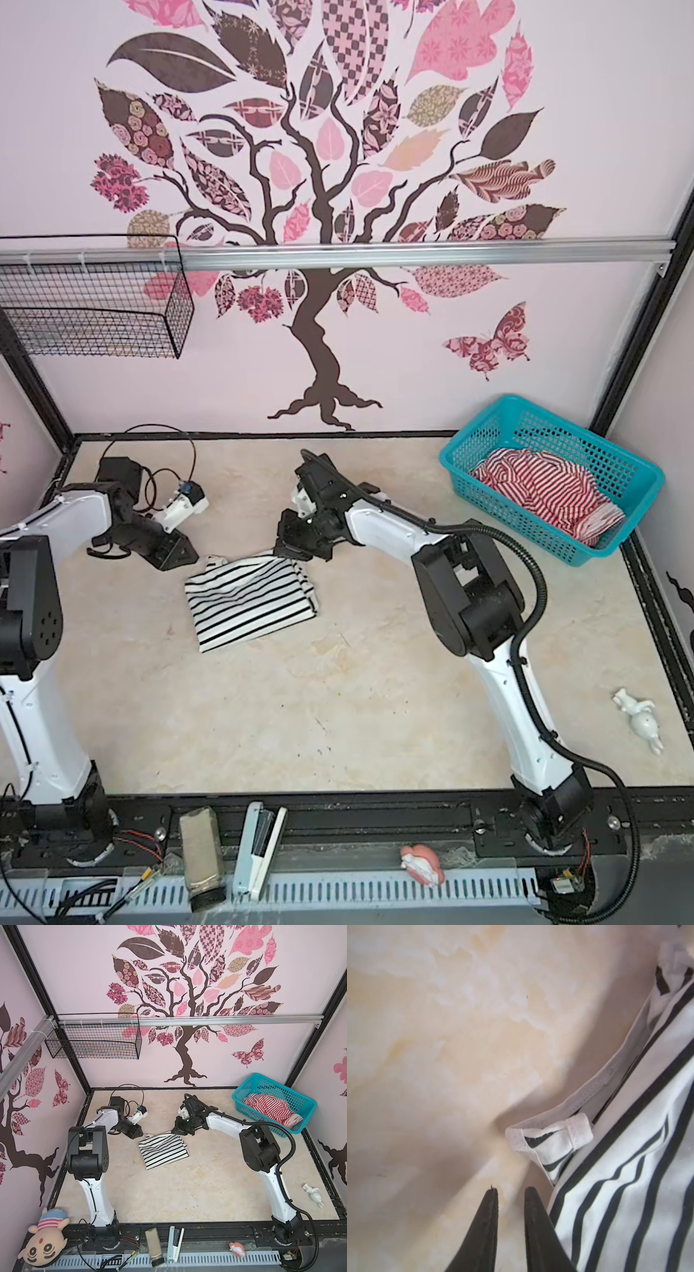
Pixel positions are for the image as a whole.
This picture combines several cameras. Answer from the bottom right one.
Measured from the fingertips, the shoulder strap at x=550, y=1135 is 4.1 cm away.
